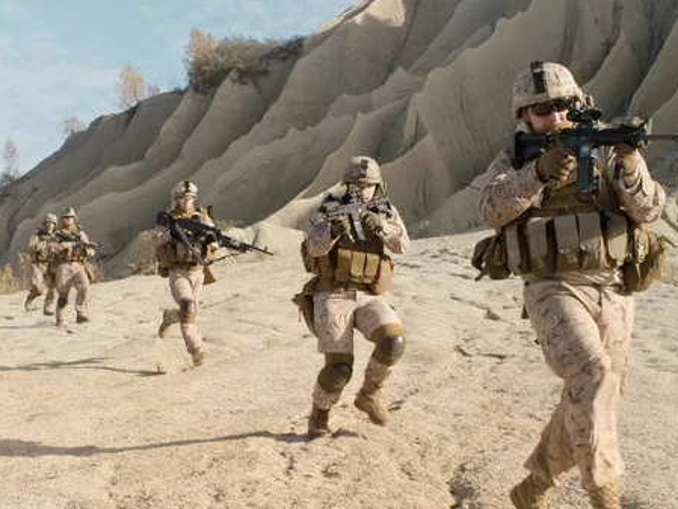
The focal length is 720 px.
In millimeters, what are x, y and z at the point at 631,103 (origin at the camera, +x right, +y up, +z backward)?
(6539, 3374, -16300)

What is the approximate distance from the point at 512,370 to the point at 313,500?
2912 mm

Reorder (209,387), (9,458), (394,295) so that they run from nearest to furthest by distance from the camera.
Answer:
(9,458) < (209,387) < (394,295)

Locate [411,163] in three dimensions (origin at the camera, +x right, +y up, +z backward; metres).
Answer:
(1.94, 2.43, -19.34)

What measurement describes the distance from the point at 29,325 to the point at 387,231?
7.38 metres

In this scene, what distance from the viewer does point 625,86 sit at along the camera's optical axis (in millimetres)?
17769

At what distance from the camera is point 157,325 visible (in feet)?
30.2

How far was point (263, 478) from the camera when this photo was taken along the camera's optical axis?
3496 millimetres

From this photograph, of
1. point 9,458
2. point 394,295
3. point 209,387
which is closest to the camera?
point 9,458

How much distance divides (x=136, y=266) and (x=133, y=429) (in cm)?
1285

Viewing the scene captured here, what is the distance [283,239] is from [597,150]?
551 inches

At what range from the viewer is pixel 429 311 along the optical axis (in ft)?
28.1

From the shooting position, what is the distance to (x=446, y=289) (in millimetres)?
9975

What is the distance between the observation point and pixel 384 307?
170 inches

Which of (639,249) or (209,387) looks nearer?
(639,249)

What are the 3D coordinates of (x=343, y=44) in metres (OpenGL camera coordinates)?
(0.16, 7.65, -26.24)

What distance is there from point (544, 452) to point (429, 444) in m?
1.23

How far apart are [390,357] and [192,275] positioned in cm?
332

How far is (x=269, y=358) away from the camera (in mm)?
6826

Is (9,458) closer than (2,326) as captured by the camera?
Yes

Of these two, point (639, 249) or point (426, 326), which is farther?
point (426, 326)

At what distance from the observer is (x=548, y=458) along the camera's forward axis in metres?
2.79

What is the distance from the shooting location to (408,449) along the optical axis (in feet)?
12.8
